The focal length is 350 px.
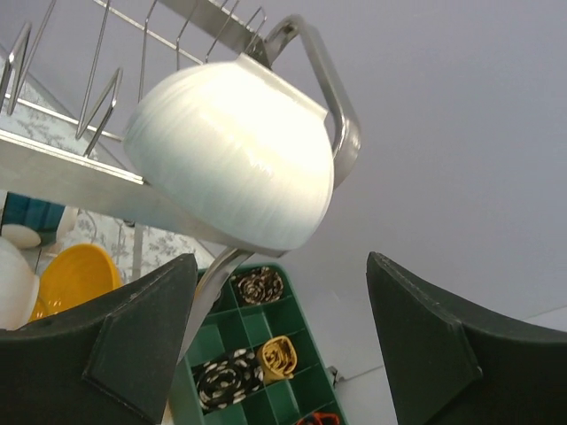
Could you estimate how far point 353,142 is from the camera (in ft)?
0.786

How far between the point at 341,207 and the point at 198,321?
0.296 metres

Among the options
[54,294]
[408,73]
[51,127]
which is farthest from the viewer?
[51,127]

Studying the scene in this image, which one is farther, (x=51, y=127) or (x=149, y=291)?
(x=51, y=127)

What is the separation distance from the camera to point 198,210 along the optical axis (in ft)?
0.486

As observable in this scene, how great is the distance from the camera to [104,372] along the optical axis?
74 millimetres

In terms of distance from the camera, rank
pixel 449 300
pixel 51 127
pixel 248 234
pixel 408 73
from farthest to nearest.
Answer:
1. pixel 51 127
2. pixel 408 73
3. pixel 248 234
4. pixel 449 300

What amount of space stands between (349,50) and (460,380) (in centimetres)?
44.2

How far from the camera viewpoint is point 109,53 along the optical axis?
1.783ft

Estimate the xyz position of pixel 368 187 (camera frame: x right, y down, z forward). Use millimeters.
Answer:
(126, -43, 514)

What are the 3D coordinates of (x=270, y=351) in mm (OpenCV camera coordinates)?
(-21, 214, 548)

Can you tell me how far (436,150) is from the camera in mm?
457

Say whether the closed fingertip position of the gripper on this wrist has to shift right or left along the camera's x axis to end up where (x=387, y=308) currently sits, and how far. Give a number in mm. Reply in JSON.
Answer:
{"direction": "right", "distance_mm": 37}

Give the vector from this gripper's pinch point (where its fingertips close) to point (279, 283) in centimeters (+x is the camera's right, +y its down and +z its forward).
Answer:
(-0.6, 10.0, 46.8)

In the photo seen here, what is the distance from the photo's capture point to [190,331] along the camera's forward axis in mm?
339

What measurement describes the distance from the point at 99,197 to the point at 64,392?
0.106m

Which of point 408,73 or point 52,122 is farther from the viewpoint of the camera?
point 52,122

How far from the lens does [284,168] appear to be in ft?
0.508

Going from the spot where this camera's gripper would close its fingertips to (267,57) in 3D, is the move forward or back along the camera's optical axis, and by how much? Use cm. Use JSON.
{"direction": "forward", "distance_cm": 20.2}

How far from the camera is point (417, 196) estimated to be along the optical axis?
0.494 m

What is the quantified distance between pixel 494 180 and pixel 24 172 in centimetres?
48.9

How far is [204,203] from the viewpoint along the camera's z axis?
0.146 metres

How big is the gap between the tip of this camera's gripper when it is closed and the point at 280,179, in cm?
3.6

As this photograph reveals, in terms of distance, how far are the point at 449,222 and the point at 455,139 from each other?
12.1cm

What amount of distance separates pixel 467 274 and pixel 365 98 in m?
0.302

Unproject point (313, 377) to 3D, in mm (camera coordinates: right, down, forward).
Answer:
(48, 264, 567)
